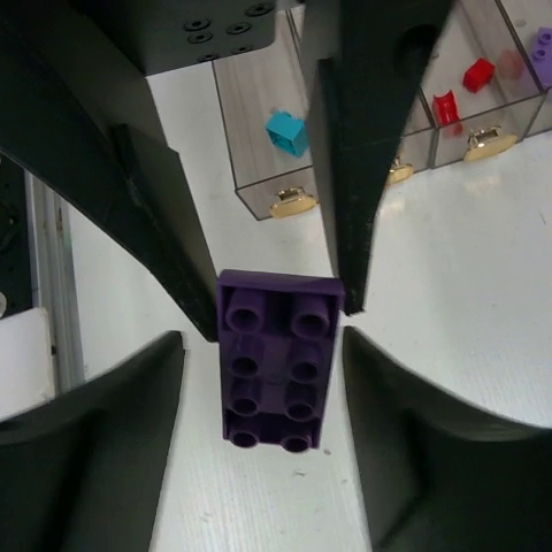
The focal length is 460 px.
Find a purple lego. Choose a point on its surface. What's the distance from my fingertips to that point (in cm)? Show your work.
Where the fingertips would meet: at (262, 338), depth ≈ 14.9 cm
Purple lego: at (277, 319), depth ≈ 12.3 cm
Forward = object depth − fingertip depth = 12.3 − 14.9 = -2.6 cm
Right of the fingertips ≈ 0.5 cm
Down from the fingertips ≈ -0.9 cm
Distance = √(forward² + right² + down²) = √((-2.6)² + 0.5² + (-0.9)²) = 2.8 cm
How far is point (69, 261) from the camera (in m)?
0.463
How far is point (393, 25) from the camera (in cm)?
7.0
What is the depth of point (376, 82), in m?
0.078
